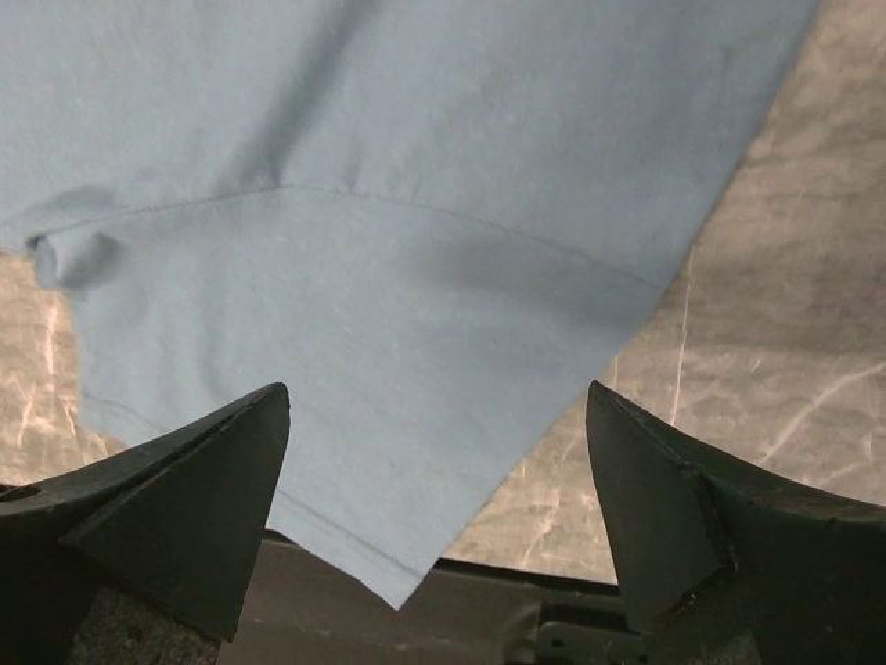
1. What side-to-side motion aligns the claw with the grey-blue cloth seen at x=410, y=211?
left by 11 mm
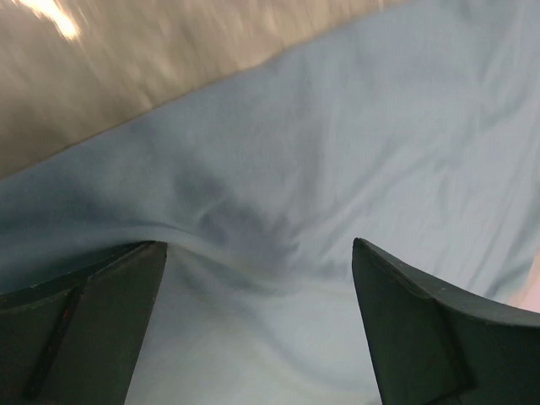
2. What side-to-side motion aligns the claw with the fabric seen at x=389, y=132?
right by 87 mm
